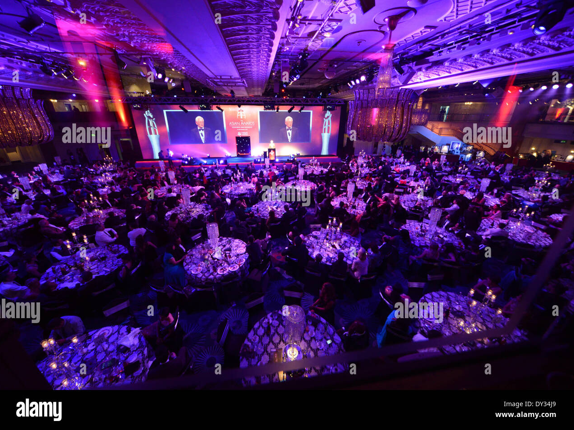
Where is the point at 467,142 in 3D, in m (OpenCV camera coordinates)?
(16.25, -6.57, 19.55)

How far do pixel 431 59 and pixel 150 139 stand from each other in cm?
1740

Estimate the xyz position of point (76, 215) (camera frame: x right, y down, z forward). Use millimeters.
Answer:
(-8626, 16, 8817)

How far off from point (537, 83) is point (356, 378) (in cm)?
1961

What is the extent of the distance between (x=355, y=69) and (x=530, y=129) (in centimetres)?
1681

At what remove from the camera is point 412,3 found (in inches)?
111

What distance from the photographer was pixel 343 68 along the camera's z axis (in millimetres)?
9753

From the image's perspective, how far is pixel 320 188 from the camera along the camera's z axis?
31.5 feet

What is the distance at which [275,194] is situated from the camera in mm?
8880

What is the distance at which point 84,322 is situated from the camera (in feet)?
14.5

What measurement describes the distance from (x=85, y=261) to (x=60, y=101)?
2099cm

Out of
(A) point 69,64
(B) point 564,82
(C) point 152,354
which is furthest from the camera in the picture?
(B) point 564,82

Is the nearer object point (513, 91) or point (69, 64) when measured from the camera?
point (69, 64)

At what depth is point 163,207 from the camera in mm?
7276

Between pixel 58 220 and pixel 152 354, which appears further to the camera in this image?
pixel 58 220

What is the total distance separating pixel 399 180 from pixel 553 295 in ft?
27.0

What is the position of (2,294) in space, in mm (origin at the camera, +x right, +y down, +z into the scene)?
(-5253, 1466, 3957)

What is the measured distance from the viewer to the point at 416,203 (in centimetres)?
802

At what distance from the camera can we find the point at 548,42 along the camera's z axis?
4058 millimetres

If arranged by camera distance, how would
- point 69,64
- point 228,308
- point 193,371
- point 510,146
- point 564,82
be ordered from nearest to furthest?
point 193,371, point 228,308, point 69,64, point 564,82, point 510,146

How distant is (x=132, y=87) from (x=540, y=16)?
21.2m

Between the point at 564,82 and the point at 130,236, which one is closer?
the point at 130,236

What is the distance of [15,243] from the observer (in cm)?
630
